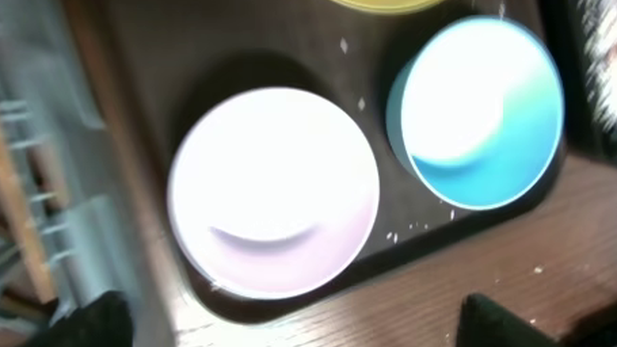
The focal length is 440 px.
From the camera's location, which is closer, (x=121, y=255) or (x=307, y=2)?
(x=121, y=255)

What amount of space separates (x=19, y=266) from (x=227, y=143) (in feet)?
0.47

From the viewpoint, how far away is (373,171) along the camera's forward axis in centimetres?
26.1

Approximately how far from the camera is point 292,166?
0.29 meters

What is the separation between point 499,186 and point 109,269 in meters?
0.25

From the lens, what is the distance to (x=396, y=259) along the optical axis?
0.32 m

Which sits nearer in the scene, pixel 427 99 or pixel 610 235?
pixel 427 99

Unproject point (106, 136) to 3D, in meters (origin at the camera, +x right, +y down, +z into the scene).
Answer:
(-0.118, -0.022, 0.251)

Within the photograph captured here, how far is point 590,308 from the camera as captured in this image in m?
0.39

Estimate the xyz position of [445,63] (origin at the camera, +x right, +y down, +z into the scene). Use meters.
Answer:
(0.096, -0.078, 0.313)

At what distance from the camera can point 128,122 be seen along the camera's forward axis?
26.0cm

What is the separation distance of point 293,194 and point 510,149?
15.8 centimetres

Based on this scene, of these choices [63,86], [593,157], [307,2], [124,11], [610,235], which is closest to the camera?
[63,86]

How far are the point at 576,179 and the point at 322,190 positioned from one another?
22.3cm

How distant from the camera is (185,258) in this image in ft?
0.91

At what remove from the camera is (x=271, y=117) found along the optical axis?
0.27 metres

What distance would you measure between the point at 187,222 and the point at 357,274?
0.13 metres

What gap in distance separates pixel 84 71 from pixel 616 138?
0.41 metres

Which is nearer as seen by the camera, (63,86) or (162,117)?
(63,86)

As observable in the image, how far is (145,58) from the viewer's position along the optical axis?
262 millimetres

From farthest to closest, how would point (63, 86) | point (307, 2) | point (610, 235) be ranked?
point (610, 235), point (307, 2), point (63, 86)

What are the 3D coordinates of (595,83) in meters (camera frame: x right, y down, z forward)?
(0.232, -0.073, 0.362)

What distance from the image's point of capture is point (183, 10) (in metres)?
0.27
